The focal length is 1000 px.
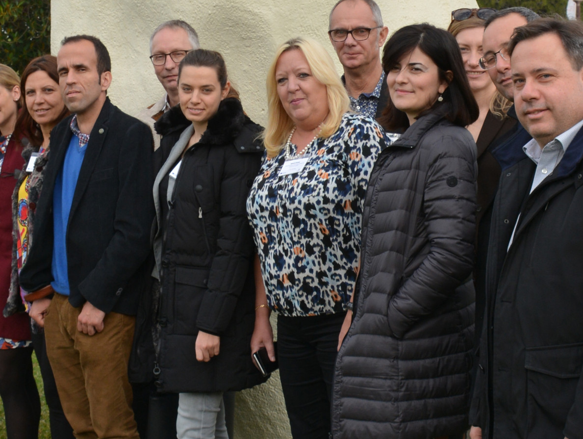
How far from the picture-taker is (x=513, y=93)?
271cm

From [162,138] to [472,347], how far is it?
5.52 ft

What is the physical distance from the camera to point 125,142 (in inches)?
151

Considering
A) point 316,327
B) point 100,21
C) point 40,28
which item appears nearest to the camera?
point 316,327

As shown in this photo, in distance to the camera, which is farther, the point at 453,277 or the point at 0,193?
the point at 0,193

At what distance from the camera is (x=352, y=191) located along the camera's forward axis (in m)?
3.20

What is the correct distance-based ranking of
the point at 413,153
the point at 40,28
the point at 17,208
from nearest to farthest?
the point at 413,153, the point at 17,208, the point at 40,28

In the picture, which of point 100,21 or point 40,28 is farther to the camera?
point 40,28

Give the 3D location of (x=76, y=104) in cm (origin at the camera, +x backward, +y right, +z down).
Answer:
(-384, -84, -45)

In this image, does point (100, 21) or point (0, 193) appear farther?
point (100, 21)

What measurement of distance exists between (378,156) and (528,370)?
89 cm

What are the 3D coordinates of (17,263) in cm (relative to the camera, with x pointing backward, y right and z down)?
(-419, -116, 19)

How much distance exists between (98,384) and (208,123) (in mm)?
1080

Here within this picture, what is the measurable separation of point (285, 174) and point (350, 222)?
0.28m

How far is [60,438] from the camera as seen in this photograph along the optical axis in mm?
4278

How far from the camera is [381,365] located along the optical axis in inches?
110

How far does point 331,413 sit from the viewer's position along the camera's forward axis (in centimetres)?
332

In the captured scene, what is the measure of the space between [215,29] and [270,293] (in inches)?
70.4

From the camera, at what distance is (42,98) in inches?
162

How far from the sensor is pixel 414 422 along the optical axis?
9.08ft

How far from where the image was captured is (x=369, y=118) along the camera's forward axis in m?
3.30

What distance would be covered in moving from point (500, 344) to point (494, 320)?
62 millimetres

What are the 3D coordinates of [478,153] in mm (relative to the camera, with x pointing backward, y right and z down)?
(-3201, 594, -213)
